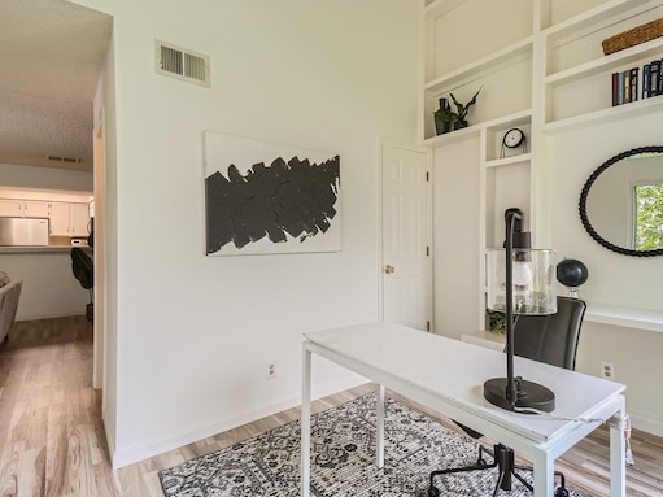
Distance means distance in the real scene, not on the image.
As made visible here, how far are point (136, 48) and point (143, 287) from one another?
135 cm

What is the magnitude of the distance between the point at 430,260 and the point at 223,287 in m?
2.08

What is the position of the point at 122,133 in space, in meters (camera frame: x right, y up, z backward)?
(-1.14, 0.63, -2.09)

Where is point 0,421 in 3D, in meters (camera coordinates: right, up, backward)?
(-2.24, -1.17, -2.66)

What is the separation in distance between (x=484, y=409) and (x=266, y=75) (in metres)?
2.47

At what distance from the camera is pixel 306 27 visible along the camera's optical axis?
279 cm

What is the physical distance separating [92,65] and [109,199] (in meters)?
1.06

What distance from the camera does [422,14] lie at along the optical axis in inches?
139

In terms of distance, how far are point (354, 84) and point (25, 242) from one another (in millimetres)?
7213

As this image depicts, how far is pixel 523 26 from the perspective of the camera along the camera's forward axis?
2897 millimetres

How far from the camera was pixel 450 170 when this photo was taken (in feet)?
11.5

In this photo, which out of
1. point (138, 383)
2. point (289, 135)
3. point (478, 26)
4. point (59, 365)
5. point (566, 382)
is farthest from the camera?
point (59, 365)

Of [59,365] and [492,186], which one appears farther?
[59,365]

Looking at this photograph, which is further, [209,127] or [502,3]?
[502,3]

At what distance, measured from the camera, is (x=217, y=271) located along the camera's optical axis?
244 cm

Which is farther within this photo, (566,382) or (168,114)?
(168,114)

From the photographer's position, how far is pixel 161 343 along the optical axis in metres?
2.24

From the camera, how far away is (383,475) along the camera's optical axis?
6.28ft

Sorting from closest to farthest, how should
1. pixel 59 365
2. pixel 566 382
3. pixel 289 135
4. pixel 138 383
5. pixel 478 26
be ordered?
pixel 566 382, pixel 138 383, pixel 289 135, pixel 478 26, pixel 59 365

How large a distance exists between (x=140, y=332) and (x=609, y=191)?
122 inches

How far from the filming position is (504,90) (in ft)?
10.0

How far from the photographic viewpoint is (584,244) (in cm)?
256

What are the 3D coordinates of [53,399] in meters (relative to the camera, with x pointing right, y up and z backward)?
(-2.15, -1.17, -3.02)
